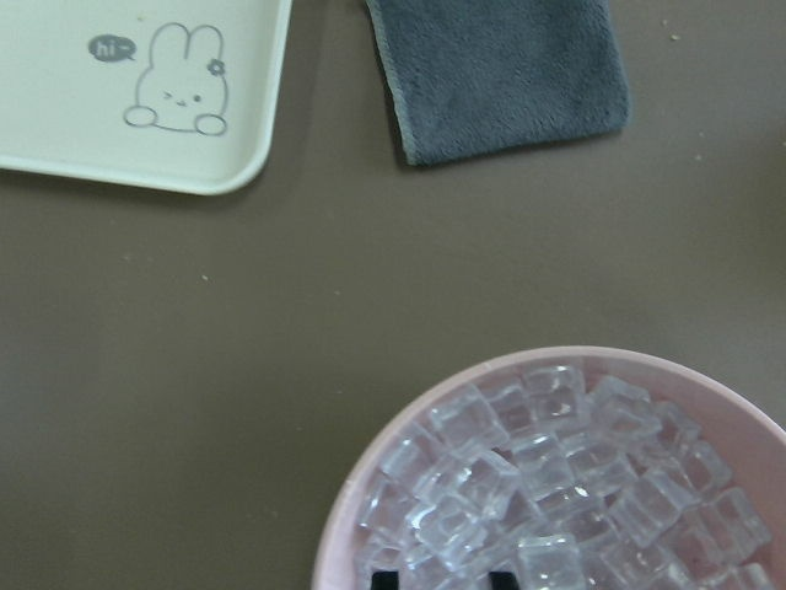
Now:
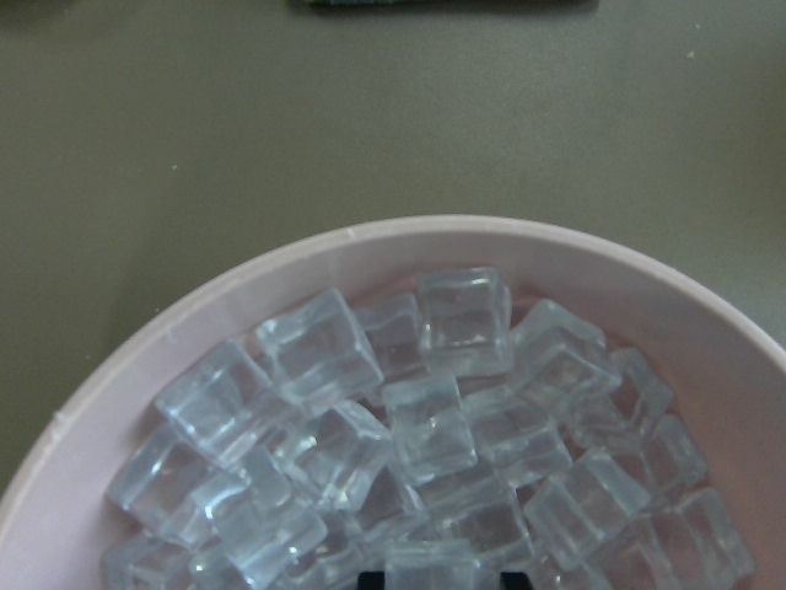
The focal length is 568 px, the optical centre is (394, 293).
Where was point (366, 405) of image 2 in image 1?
[497, 450]
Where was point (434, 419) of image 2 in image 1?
[543, 457]
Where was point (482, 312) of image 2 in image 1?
[566, 388]
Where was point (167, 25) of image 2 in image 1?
[319, 196]
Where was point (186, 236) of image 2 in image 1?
[350, 340]
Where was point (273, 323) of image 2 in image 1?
[436, 409]
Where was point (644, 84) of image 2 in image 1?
[664, 185]
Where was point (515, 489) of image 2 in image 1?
[602, 497]
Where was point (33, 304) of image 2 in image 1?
[258, 397]
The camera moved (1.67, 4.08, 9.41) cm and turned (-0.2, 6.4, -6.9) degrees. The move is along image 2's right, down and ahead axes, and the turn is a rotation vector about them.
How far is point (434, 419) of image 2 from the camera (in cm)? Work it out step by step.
In image 1: (543, 457)
Lens distortion: small
Corrected for the turn = (543, 457) rotated by (0.2, -6.4, 6.9) degrees = (457, 464)
Disparity in y = 464 − 419 = 45 px
Pixels from centre = 464 − 293 = 171 px
Depth = (focal length × move down − pixels from centre × move ahead) ÷ disparity = (568 × 4.08 − 171 × 9.41) ÷ 45 = (2317.44 − 1609.11) ÷ 45 = 708.33 ÷ 45 = 15.7 cm
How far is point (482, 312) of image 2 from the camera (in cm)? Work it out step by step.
In image 1: (566, 388)
Lens distortion: small
Corrected for the turn = (566, 388) rotated by (0.2, -6.4, 6.9) degrees = (487, 399)
Disparity in y = 399 − 312 = 87 px
Pixels from centre = 399 − 293 = 106 px
Depth = (focal length × move down − pixels from centre × move ahead) ÷ disparity = (568 × 4.08 − 106 × 9.41) ÷ 87 = (2317.44 − 997.46) ÷ 87 = 1319.98 ÷ 87 = 15.2 cm
